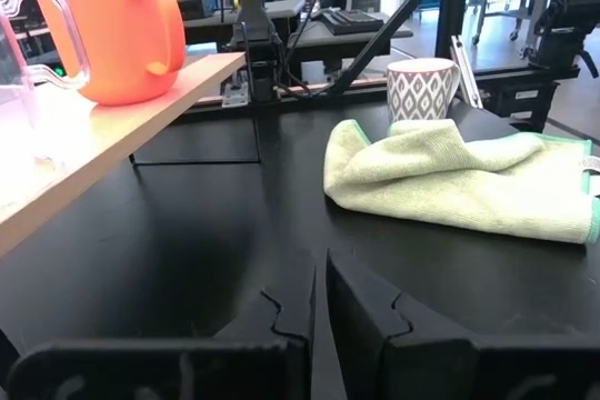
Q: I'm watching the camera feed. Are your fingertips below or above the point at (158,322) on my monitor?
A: above
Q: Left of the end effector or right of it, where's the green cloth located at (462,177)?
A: right
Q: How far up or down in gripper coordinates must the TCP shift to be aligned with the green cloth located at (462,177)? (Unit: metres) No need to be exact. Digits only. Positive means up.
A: -0.04
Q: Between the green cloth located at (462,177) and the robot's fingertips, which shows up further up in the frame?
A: the green cloth located at (462,177)
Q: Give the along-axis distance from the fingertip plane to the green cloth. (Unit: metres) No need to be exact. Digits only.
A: 0.25
